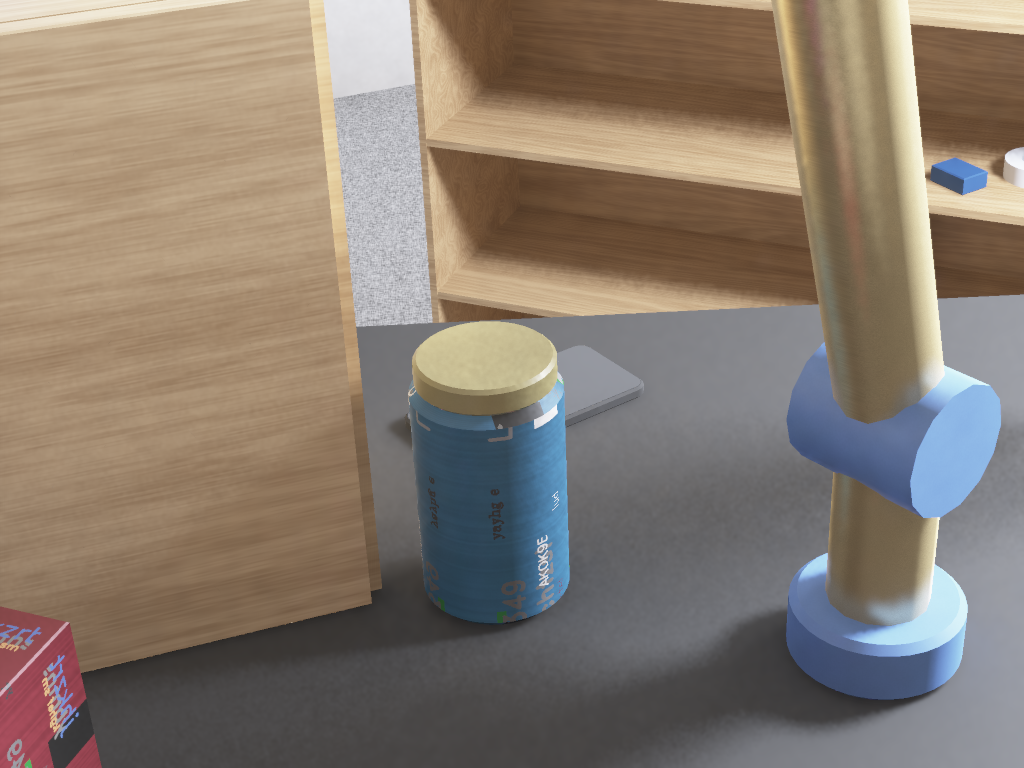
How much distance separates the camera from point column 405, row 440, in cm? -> About 105.7cm
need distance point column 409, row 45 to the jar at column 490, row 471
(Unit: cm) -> About 279.8cm
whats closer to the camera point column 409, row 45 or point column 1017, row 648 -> Point column 1017, row 648
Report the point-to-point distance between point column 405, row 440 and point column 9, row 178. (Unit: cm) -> About 37.6cm
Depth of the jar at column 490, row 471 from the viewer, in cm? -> About 84.1cm
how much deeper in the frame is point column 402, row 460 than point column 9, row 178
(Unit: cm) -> About 30.1cm
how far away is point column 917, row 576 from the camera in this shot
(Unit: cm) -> About 81.9cm
